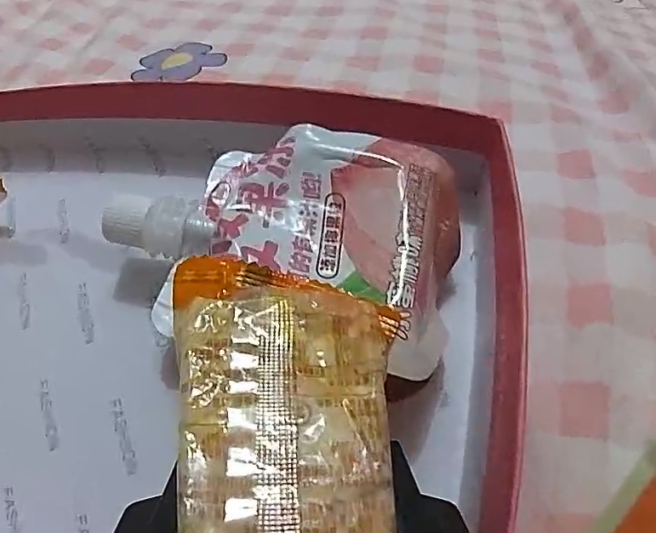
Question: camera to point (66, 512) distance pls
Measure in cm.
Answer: 11.6 cm

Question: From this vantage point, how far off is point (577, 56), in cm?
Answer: 28.5 cm

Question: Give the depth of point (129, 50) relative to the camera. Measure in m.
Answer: 0.276 m

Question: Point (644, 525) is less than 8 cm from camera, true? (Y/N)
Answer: N

